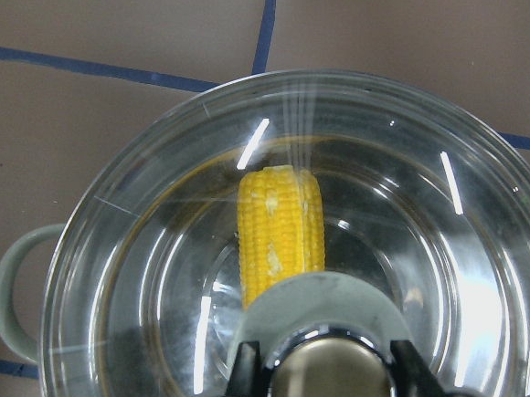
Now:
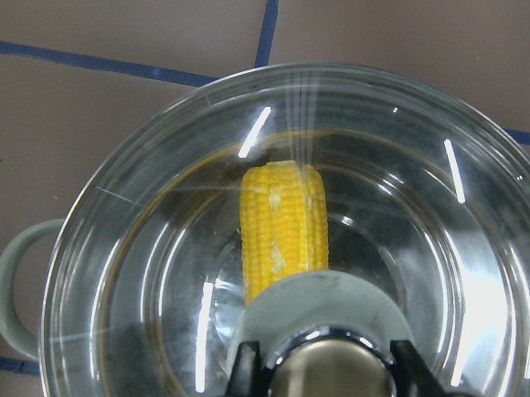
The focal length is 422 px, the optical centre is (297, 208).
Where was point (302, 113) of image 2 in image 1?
[299, 119]
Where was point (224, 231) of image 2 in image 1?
[224, 232]
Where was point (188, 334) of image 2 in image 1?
[188, 336]
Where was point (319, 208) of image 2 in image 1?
[315, 212]
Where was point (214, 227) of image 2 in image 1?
[212, 231]
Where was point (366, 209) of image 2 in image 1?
[363, 213]
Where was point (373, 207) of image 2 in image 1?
[369, 211]
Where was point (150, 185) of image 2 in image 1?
[148, 190]
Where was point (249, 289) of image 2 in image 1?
[246, 293]
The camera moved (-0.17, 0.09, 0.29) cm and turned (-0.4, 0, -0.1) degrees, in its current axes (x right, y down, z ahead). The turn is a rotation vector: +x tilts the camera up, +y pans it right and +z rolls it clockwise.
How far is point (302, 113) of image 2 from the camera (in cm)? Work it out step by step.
In image 1: (299, 119)
Lens distortion: small
Corrected for the turn = (299, 119) rotated by (0.4, 0, 0.1) degrees = (299, 116)
Disparity in x = 299 - 302 = -3 px, too small to triangulate
Depth ≈ 20.6 cm
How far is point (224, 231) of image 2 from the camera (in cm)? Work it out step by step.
In image 1: (224, 232)
Lens distortion: small
Corrected for the turn = (224, 232) rotated by (0.4, 0, 0.1) degrees = (224, 229)
Disparity in y = 229 - 231 = -2 px, too small to triangulate
Depth ≈ 26.6 cm
